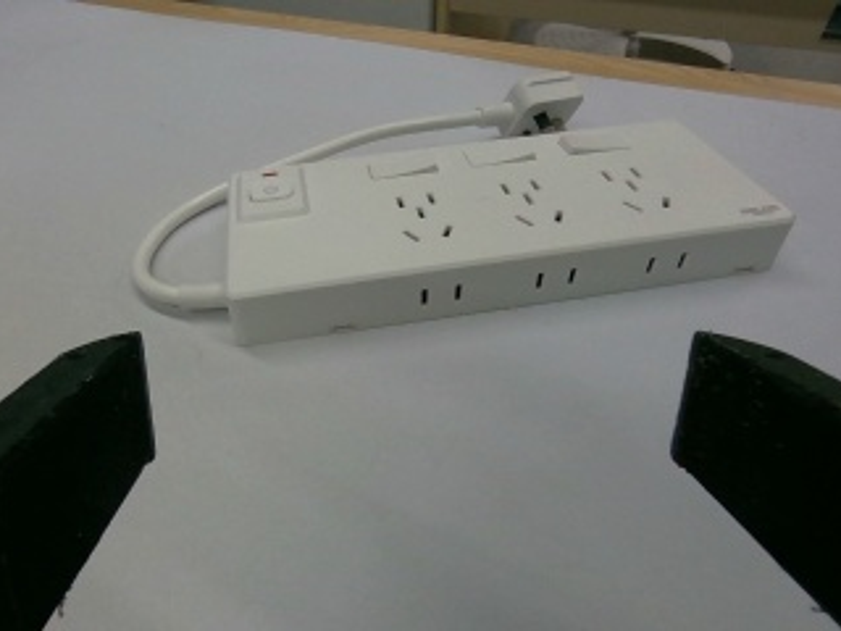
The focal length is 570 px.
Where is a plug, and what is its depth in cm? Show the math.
Position in the image: (542, 98)
Edges: (511, 107), (581, 98)
Span in the image = sqrt((581 - 511)^2 + (107 - 98)^2) = 71 px
True span: about 3.6 cm
Depth = focal length * true span / span in the image = 570 * 3.6 / 71 = 28.9 cm
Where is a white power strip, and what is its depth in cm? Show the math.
Position in the image: (498, 224)
Edges: (230, 260), (759, 186)
Span in the image = sqrt((759 - 230)^2 + (260 - 186)^2) = 534 px
True span: about 21.1 cm
Depth = focal length * true span / span in the image = 570 * 21.1 / 534 = 22.5 cm
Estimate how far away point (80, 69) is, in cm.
43.2
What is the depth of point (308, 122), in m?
0.345
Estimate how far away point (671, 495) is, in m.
0.162
